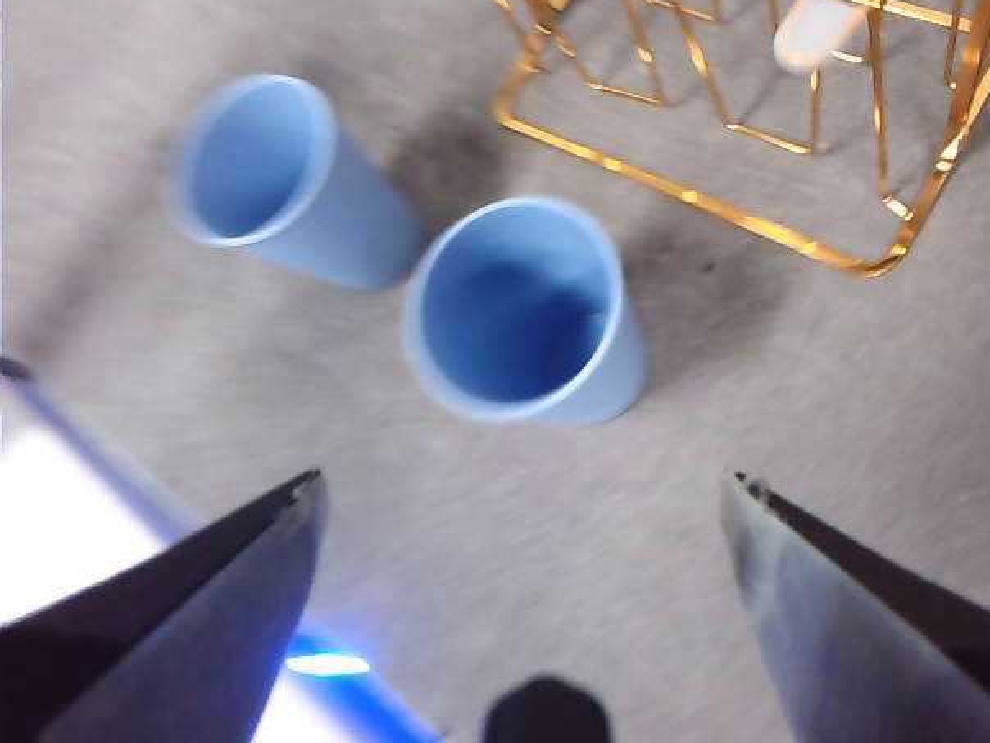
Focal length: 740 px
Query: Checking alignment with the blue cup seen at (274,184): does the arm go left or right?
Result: left
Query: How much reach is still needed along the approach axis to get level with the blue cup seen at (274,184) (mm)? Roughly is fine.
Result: 284
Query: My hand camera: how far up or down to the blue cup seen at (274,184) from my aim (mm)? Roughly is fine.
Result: 12 up
